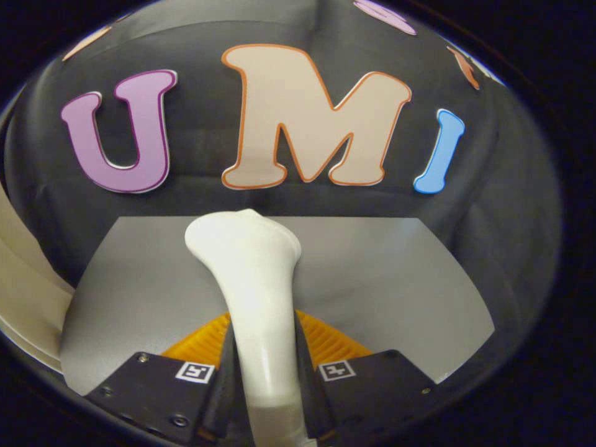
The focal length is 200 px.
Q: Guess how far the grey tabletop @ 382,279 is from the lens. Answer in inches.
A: 8.3 in.
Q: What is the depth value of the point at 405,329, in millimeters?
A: 154 mm.
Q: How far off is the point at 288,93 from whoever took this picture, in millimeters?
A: 254 mm.
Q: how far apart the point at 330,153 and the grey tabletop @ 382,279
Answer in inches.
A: 10.5 in.
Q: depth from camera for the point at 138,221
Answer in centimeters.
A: 21.8 cm.
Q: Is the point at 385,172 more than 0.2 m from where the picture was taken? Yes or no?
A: Yes.
